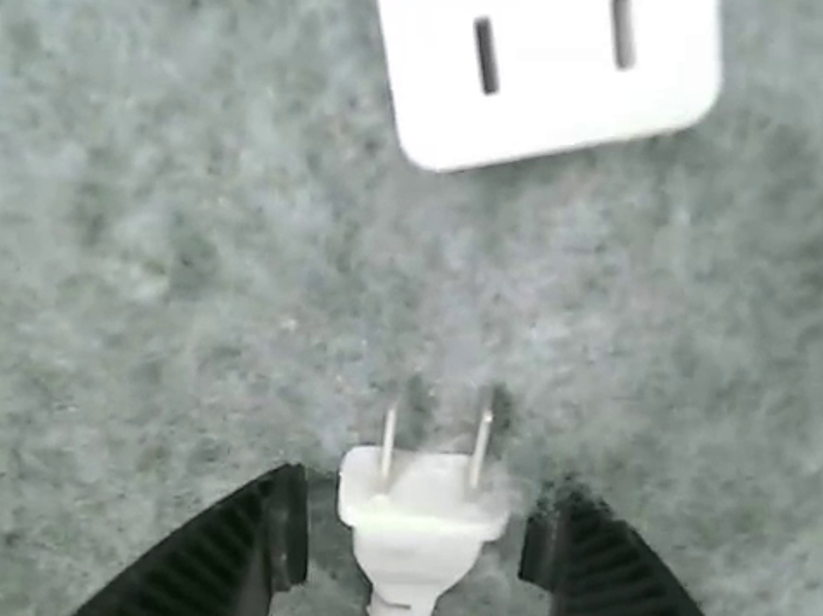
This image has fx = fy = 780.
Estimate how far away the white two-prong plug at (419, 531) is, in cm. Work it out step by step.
Physical span: about 2.5 cm
Opposite edges: (355, 545), (507, 513)
Span in the image = sqrt((507 - 355)^2 + (545 - 513)^2) = 155 px
Distance from the camera = focal length * physical span / span in the image = 780 * 2.5 / 155 = 12.6 cm
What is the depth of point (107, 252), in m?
0.121
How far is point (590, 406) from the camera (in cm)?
13.3
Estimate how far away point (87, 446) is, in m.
0.137
